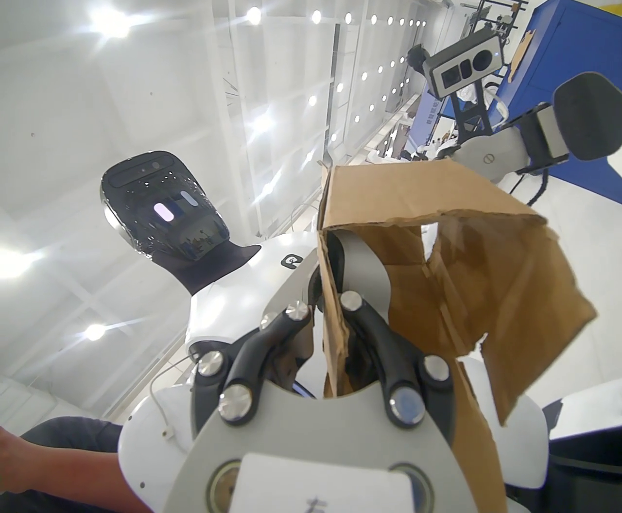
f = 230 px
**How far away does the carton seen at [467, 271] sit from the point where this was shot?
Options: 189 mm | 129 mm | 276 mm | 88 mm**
129 mm

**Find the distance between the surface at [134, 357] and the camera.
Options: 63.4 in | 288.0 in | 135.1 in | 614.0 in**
135.1 in

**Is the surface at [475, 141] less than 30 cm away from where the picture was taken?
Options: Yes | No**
Yes

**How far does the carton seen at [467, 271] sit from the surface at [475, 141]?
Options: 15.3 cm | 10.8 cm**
15.3 cm

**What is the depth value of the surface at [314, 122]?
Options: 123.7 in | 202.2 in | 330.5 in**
202.2 in

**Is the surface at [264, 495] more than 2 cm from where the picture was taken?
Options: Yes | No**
Yes

